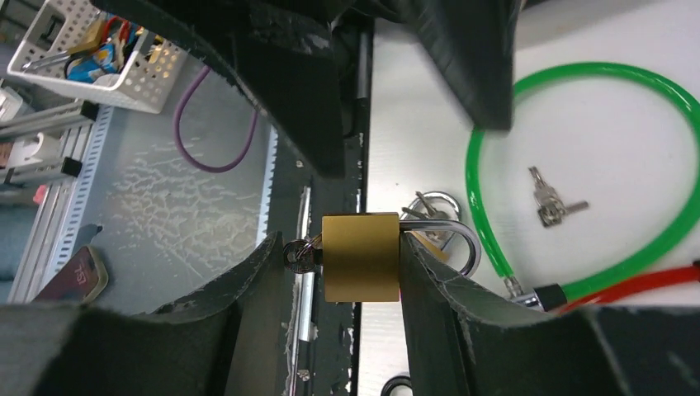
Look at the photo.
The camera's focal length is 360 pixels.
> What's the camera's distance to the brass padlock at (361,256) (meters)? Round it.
0.14 metres
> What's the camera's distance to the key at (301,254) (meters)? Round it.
0.14 metres
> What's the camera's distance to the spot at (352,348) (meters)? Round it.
0.34 metres
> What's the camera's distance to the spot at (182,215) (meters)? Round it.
0.48 metres
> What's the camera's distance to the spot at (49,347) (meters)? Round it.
0.03 metres
